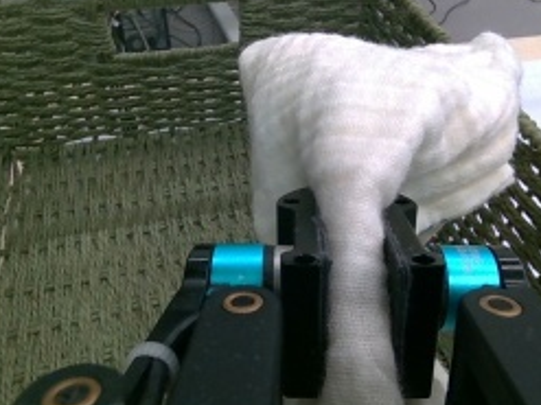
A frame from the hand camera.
> Does the camera see the towel at (380, 128) at a greater distance than the spot at (217, 261)?
[1] Yes [2] No
1
> Checking: how far is the spot at (423, 1) from the towel at (380, 128)?
[1] 214.3 centimetres [2] 134.8 centimetres
1
> Find the depth of the spot at (461, 163).
[1] 6.7 centimetres [2] 13.9 centimetres
2
> Tell me how far into the scene the spot at (496, 362) sits, measured from the camera.
[1] 5.7 centimetres [2] 11.0 centimetres [3] 21.2 centimetres
1
> i need the depth for the spot at (423, 1)
[1] 386.7 centimetres [2] 198.1 centimetres
2
> Is the spot at (412, 147) nearer to the point the photo was taken from than the spot at (187, 375)?
[1] No [2] Yes
1
> How far into the scene is the spot at (342, 235), counting from the camera?
[1] 14.5 centimetres [2] 34.2 centimetres [3] 9.5 centimetres [4] 22.3 centimetres
3
> I'd like to know the distance between the spot at (496, 362) and the spot at (342, 235).
[1] 4.2 centimetres [2] 7.3 centimetres
1
